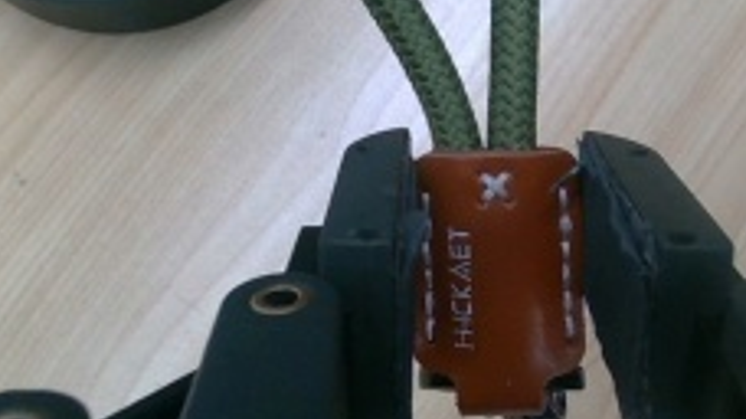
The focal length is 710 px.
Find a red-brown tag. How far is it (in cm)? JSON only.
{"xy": [502, 332], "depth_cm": 10.1}
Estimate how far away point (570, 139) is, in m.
0.259
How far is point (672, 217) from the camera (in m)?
0.085
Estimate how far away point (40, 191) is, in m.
0.257
